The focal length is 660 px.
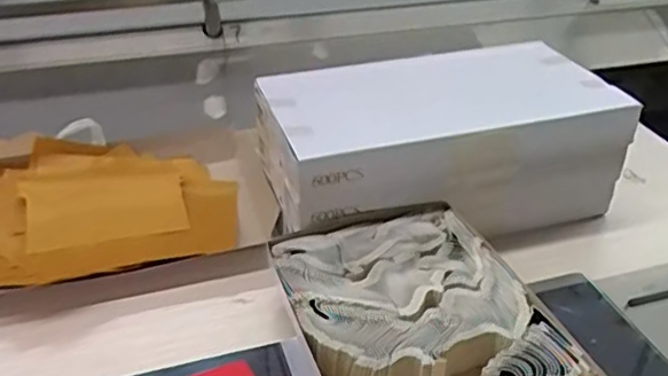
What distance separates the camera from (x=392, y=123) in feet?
1.88

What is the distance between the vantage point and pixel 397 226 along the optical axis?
1.781 feet

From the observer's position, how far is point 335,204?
539 mm

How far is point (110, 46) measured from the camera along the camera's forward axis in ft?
3.44

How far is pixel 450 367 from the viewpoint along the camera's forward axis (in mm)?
443

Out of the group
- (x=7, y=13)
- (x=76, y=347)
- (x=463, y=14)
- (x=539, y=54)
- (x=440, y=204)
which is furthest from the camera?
(x=463, y=14)

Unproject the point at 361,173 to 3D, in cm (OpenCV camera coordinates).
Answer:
(2.2, -1.1, 52.9)

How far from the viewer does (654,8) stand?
1.32m

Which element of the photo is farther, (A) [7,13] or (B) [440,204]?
(A) [7,13]

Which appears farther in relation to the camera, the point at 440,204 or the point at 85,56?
the point at 85,56

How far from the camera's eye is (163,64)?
1.08 metres

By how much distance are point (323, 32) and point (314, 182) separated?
0.68 metres

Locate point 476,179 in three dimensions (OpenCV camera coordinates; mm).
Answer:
(120, -7, 563)

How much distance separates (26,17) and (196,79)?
10.65 inches

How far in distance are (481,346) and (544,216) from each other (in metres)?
0.21

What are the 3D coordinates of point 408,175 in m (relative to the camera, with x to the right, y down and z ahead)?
(0.061, -0.010, 0.543)

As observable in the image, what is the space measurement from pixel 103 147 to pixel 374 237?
12.52 inches

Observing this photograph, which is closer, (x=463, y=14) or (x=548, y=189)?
(x=548, y=189)

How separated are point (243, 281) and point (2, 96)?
0.67 metres

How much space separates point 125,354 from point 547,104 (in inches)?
16.68

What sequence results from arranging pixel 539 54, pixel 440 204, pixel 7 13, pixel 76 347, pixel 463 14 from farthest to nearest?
pixel 463 14 > pixel 7 13 > pixel 539 54 > pixel 440 204 > pixel 76 347

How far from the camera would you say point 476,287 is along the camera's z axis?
0.48 m

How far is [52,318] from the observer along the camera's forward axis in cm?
52.7
